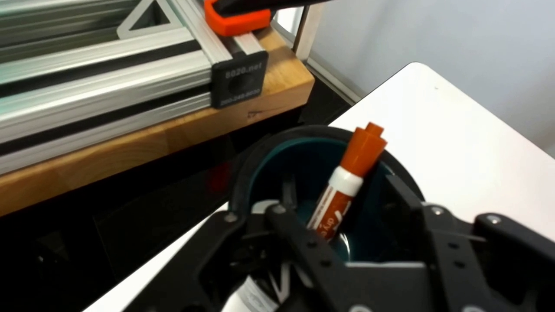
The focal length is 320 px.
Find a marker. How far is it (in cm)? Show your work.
Position in the image: (332, 208)
Opposite edges: (333, 172), (361, 187)
Size in the image = √((361 − 333)² + (187 − 172)²) = 32 px
Physical size ≈ 1.6 cm
Distance = focal length × physical size ÷ size in the image = 320 × 1.6 ÷ 32 = 16.0 cm
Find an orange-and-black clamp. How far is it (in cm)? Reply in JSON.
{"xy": [236, 19], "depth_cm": 19.5}
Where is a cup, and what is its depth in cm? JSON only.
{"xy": [243, 181], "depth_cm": 15.4}
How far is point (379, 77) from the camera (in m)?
1.275
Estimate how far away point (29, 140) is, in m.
0.157
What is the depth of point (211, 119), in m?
0.218
